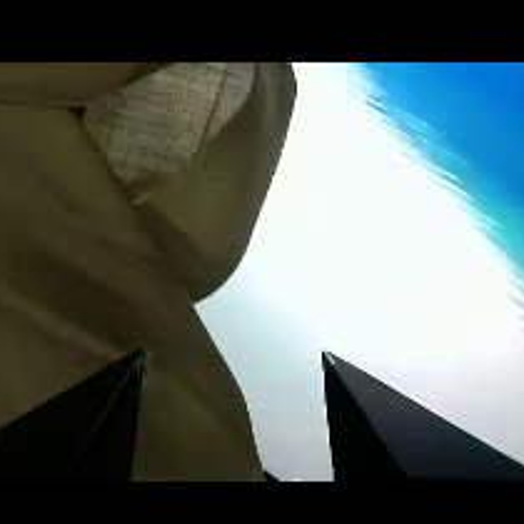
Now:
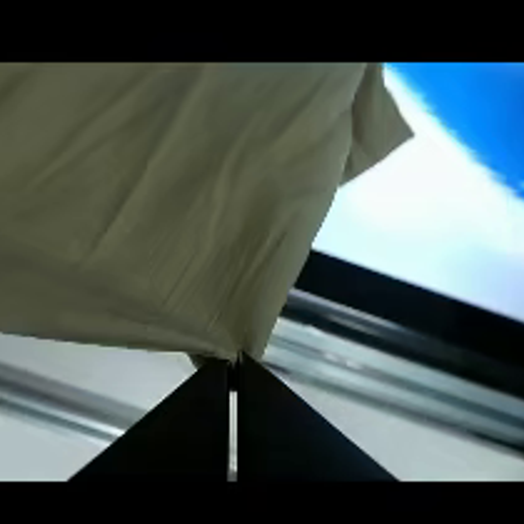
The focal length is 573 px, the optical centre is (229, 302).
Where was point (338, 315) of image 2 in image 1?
out of view
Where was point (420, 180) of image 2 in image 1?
out of view
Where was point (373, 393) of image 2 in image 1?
out of view
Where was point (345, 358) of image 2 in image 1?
out of view
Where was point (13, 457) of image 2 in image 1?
out of view
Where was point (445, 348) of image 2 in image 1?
out of view
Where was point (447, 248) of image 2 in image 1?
out of view
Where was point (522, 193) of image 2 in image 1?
out of view
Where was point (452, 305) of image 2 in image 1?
out of view
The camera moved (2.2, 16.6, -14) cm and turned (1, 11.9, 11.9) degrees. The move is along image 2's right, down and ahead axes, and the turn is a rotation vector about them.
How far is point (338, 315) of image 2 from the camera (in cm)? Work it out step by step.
Same point in image 1: out of view, so can't triangulate
Depth ≈ 42.8 cm
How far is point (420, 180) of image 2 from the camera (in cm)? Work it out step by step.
Same point in image 1: out of view, so can't triangulate
Depth ≈ 40.1 cm
